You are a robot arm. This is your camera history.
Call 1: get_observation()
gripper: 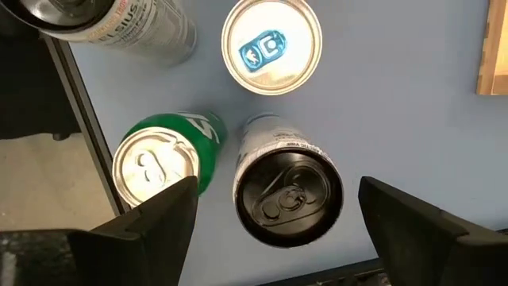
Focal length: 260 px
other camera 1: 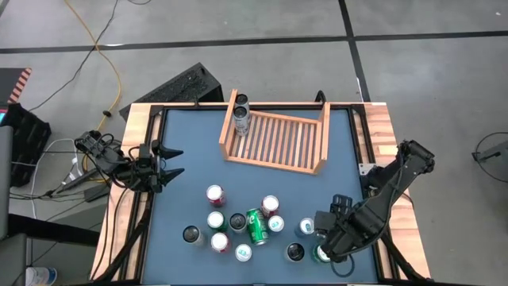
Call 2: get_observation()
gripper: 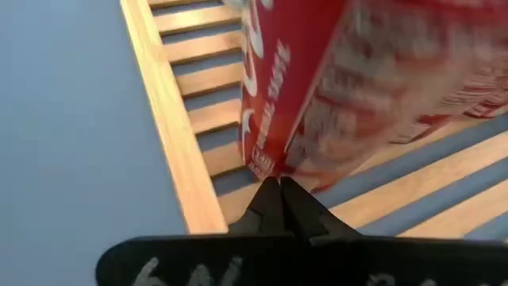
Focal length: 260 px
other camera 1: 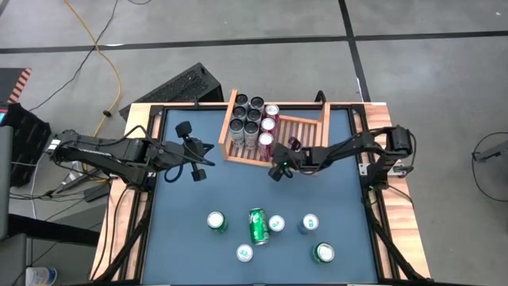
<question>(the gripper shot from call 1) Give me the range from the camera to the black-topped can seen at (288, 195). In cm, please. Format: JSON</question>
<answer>{"result_cm": 12.7}</answer>
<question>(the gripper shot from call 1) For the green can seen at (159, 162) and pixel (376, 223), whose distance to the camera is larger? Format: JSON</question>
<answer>{"result": "green can seen at (159, 162)"}</answer>
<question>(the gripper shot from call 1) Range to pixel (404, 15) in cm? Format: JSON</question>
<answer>{"result_cm": 24.6}</answer>
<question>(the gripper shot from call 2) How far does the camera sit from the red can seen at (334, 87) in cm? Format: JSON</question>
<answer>{"result_cm": 6.4}</answer>
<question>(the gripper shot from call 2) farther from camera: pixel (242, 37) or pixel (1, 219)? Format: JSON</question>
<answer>{"result": "pixel (242, 37)"}</answer>
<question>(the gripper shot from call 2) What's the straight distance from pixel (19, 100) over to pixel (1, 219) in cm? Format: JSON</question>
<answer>{"result_cm": 6.6}</answer>
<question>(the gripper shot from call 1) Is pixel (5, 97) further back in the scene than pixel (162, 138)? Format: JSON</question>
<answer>{"result": true}</answer>
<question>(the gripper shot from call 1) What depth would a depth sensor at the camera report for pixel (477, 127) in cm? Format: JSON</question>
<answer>{"result_cm": 26.8}</answer>
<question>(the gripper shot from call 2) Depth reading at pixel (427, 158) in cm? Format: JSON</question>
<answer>{"result_cm": 15.8}</answer>
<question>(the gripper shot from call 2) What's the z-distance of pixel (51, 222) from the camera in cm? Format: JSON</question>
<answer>{"result_cm": 12.2}</answer>
